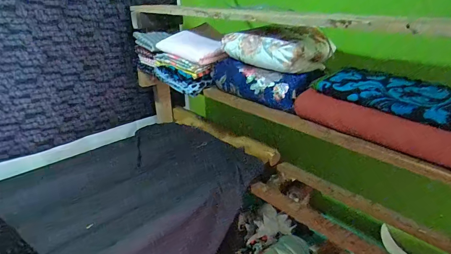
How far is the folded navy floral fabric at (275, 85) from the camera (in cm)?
80.3
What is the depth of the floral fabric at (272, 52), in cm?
82.2
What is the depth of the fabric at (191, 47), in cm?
91.1
